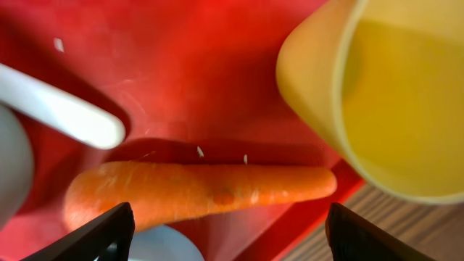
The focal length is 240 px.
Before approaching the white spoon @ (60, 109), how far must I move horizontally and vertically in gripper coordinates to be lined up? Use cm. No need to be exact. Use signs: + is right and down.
(-8, -3)
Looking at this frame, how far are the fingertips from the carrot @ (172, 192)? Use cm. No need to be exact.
4
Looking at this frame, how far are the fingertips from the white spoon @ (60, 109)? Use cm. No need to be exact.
10
